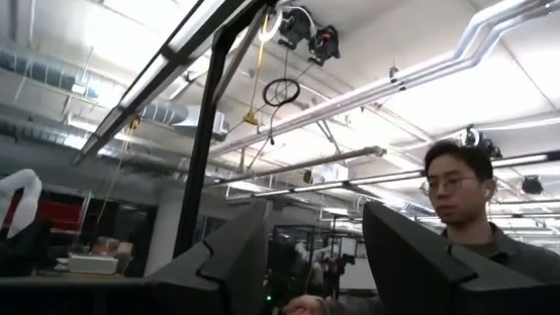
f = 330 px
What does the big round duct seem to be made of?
Shiny metal
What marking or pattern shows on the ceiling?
The pale ceiling is crossed by long pipes and bright strips of light.
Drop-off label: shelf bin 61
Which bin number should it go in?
Bin 61
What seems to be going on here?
A man in glasses is looking down and reaching toward something near the gripper.
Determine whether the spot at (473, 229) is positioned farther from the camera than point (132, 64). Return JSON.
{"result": false}
